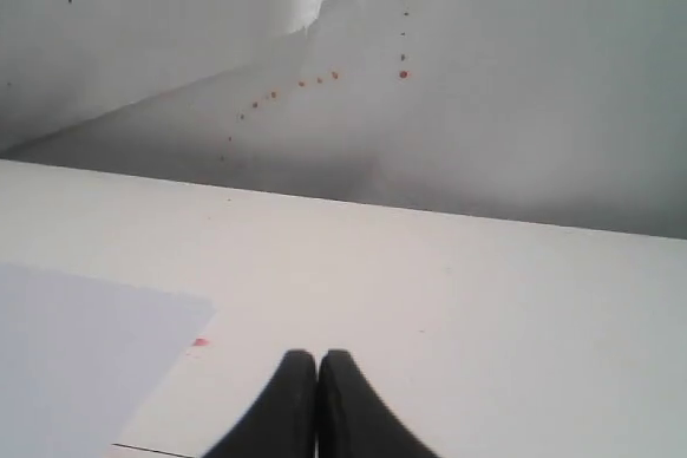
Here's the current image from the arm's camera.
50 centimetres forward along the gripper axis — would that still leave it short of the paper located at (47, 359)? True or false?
false
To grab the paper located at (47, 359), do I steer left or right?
left
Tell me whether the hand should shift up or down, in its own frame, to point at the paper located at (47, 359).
down
